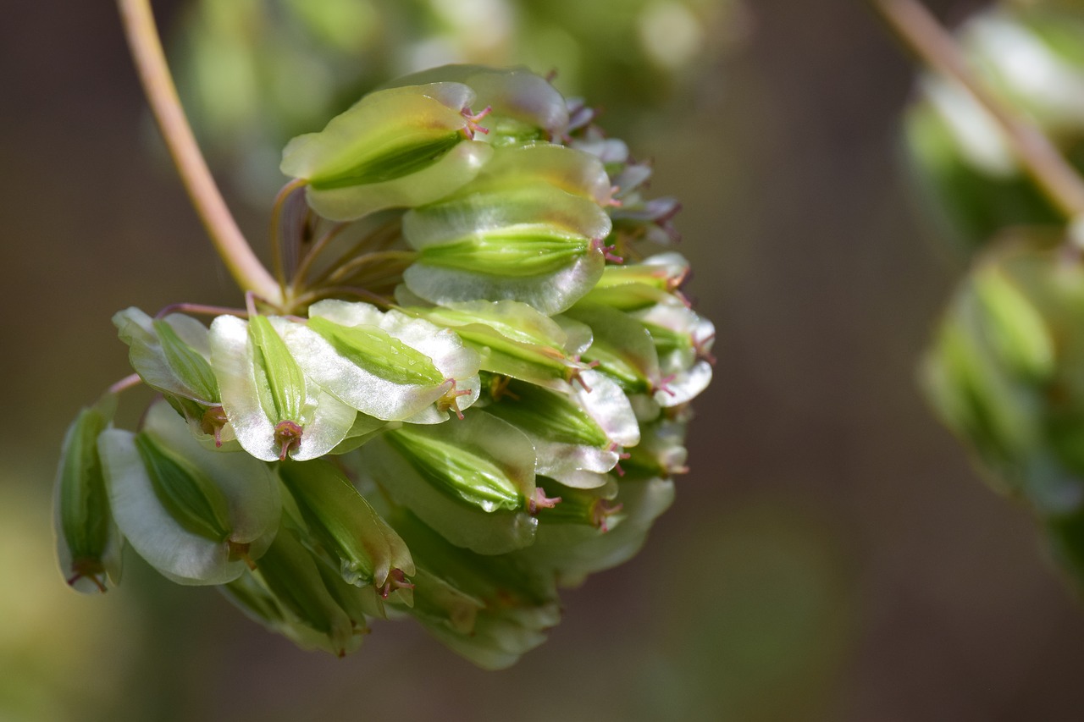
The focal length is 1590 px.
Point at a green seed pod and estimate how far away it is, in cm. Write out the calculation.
Location: (390, 151)
Edge pixels: (286, 173), (475, 126)
Size in pixels = sqrt((475 - 286)^2 + (173 - 126)^2) = 195 px
Physical size: about 1.1 cm
Distance from the camera = focal length * physical size / size in pixels = 1590 * 1.1 / 195 = 9.0 cm
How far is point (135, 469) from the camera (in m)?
0.08
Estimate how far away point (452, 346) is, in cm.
8.1
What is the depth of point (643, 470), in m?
0.09
